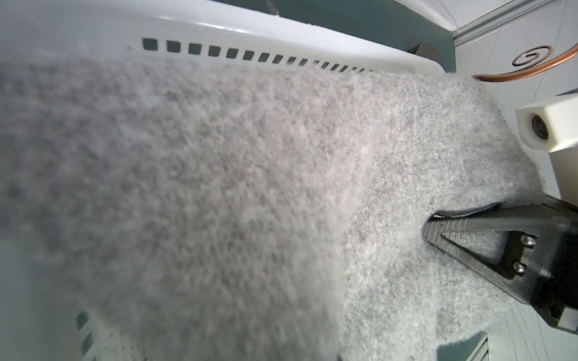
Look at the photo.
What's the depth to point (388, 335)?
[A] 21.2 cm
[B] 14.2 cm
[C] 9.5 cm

B

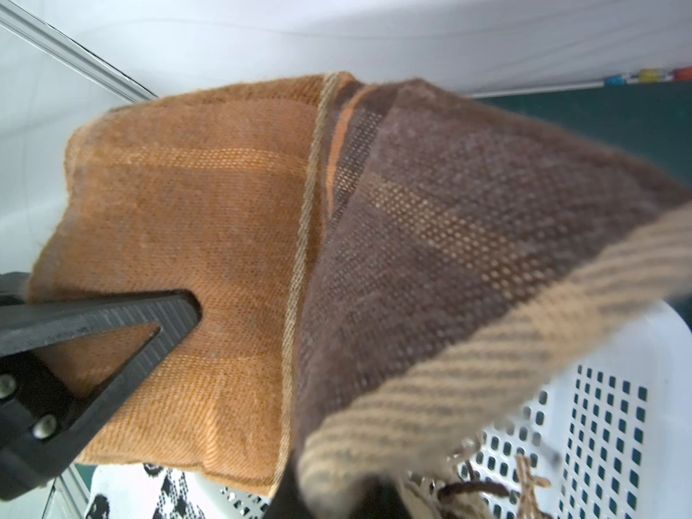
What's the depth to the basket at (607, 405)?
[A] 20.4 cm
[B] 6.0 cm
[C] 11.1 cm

A

